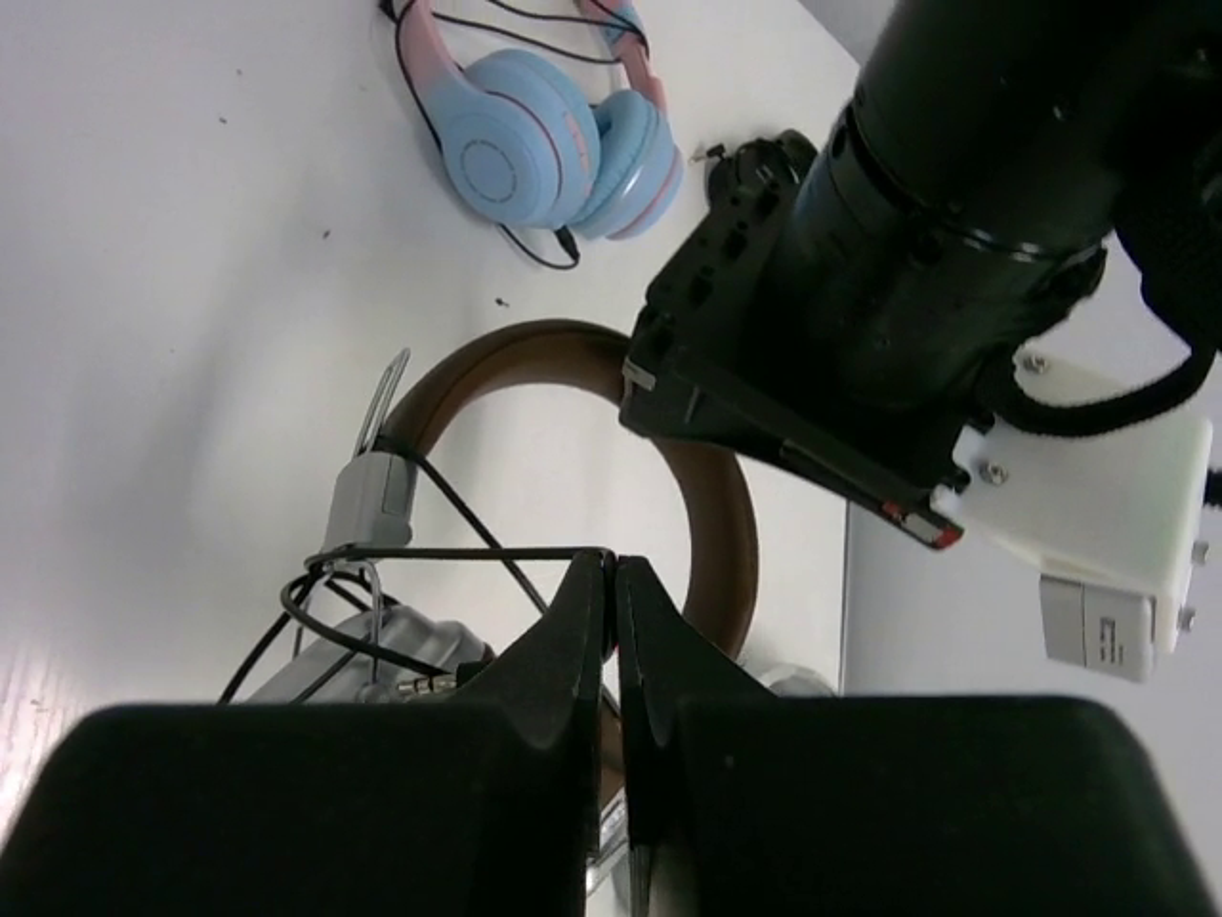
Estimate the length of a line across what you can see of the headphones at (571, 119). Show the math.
Real span: about 13.5 cm
Endpoints: (426, 119), (667, 119)
Span in the image = 667 - 426 = 241 px
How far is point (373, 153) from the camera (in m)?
0.382
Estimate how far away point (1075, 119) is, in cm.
11.1
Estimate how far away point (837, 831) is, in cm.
3.1
